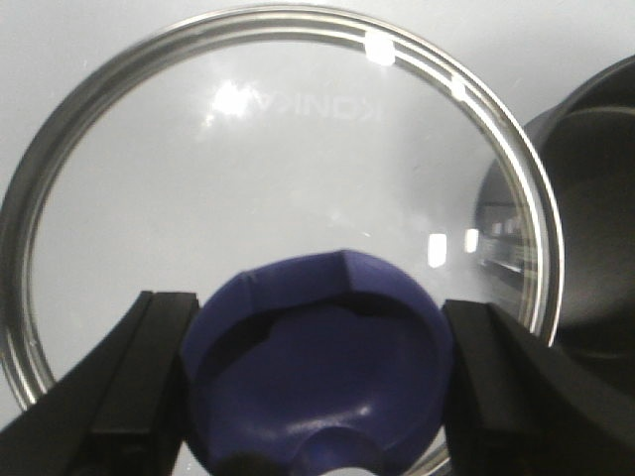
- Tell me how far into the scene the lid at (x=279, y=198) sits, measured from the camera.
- 30.2 centimeters.
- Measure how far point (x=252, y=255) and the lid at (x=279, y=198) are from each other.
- 3.9 centimeters.
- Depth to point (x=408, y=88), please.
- 29.8 centimeters.
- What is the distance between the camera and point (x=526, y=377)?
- 8.3 centimeters.
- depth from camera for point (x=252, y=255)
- 30.3 centimeters.
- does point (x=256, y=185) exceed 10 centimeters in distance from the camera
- Yes.
